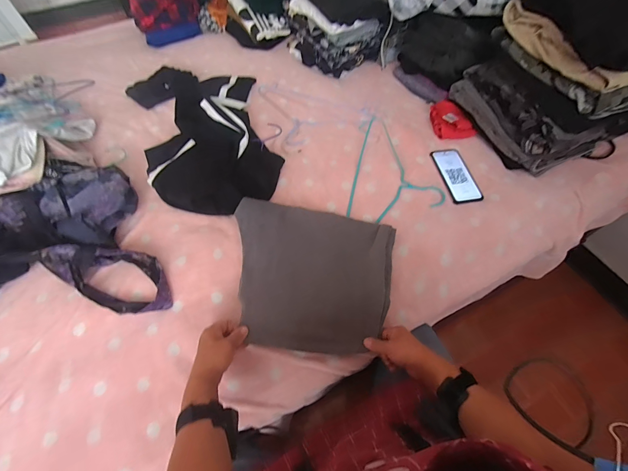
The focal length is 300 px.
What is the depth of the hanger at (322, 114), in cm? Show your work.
Endpoints: (257, 87), (374, 119)
Real span ≈ 35.9 cm
Apparent span = √((374 - 257)² + (119 - 87)²) = 121 px
Distance from the camera = focal length · real span / apparent span = 300 · 35.9 / 121 = 89.0 cm
